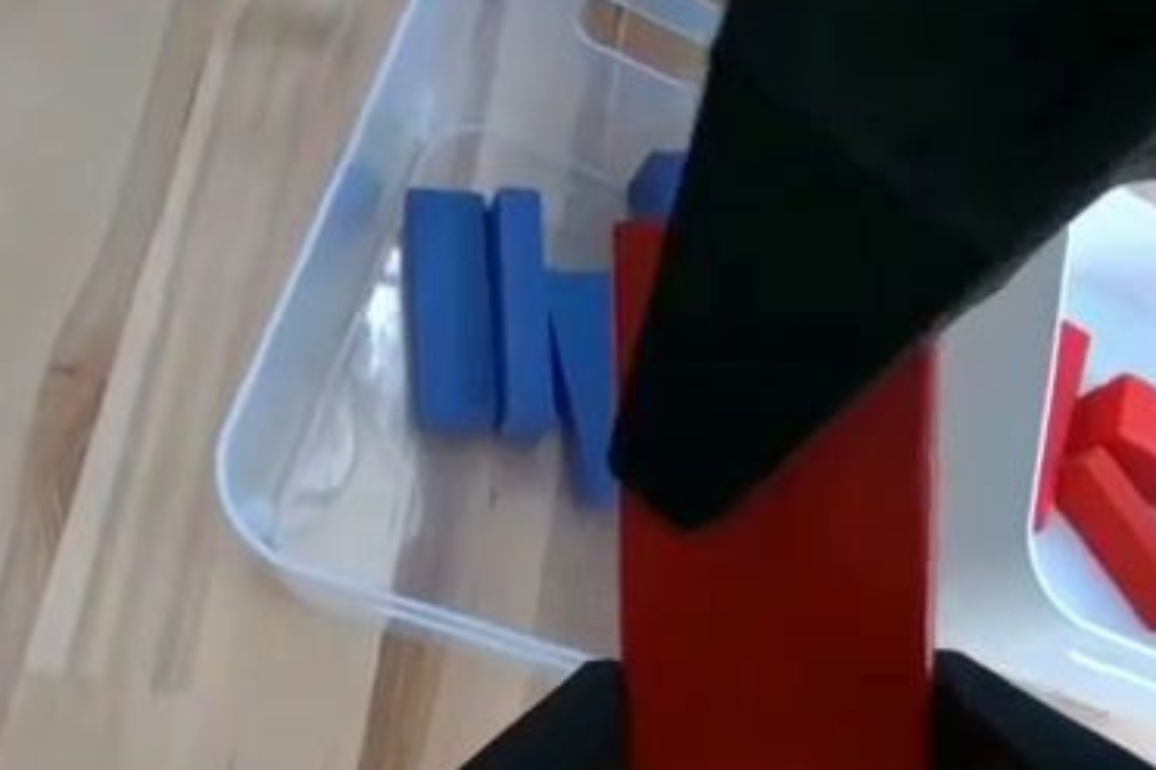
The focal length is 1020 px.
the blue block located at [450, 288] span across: 0.025 meters.
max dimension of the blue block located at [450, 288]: 0.077 meters.
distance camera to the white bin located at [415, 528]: 0.306 meters.
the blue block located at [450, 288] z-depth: 0.309 meters.
